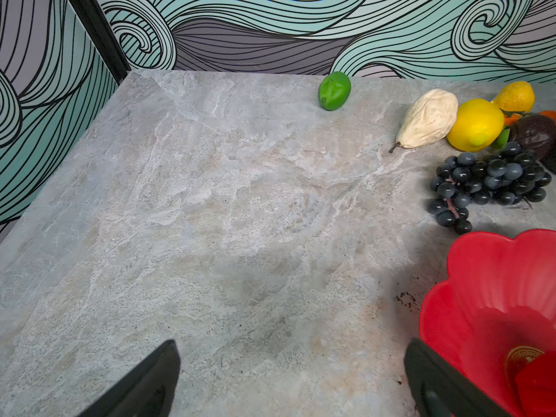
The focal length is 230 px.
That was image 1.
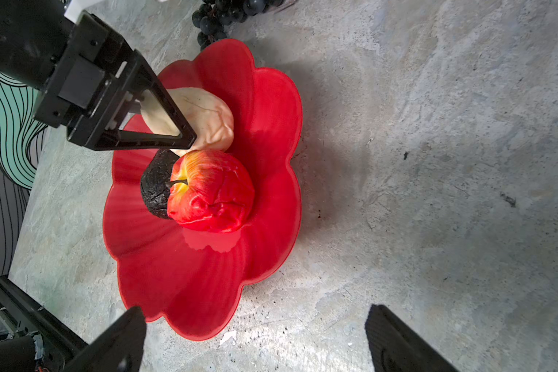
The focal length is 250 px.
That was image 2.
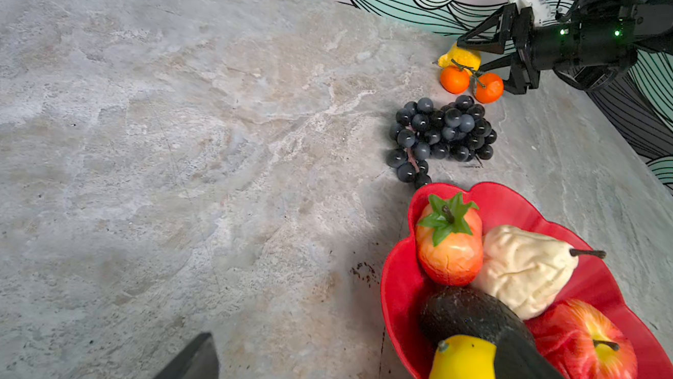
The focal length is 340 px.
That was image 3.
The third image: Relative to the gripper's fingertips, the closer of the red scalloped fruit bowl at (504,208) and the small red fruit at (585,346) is the small red fruit.
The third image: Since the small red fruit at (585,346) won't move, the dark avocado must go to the right in the image to meet it.
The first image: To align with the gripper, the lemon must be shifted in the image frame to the left.
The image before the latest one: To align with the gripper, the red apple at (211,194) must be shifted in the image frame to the right.
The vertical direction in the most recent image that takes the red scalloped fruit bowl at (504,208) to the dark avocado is down.
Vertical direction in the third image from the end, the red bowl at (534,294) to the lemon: up.
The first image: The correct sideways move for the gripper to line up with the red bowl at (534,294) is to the right.
